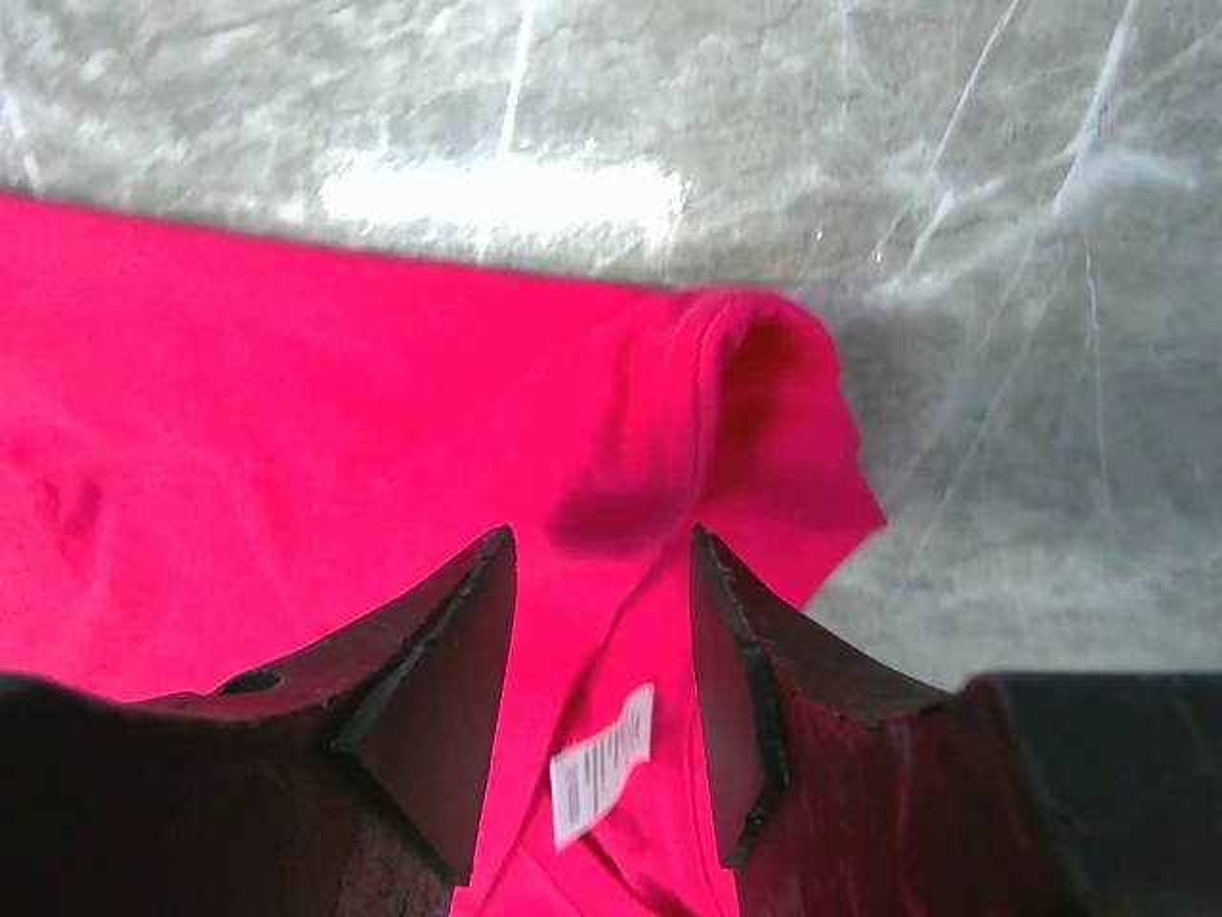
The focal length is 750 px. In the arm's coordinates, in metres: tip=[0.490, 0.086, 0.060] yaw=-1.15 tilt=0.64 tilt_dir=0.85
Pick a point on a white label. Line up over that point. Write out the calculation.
White label: at (602, 765)
Where the gripper would land: (632, 509)
Error right in the picture ≈ -0.006 m
Error up in the picture ≈ -0.066 m
Picture right, in the arm's axes = (cos(yaw), sin(yaw)) = (cos(-1.15), sin(-1.15)) = (0.408, -0.913)
Picture up, in the arm's axes = (-sin(yaw), cos(yaw)) = (0.913, 0.408)
Move = error right · picture right + error up · picture up = -0.006 · (0.408, -0.913) + (-0.066) · (0.913, 0.408) = (-0.063, -0.021) m
Goal = tip + move = (0.490, 0.086) + (-0.063, -0.021) = (0.427, 0.065) m
Distance to move = √((-0.063)² + (-0.021)²) = 0.066 m
Lined up to begin with (within 0.02 m)? 0.066 ≥ 0.02, so no
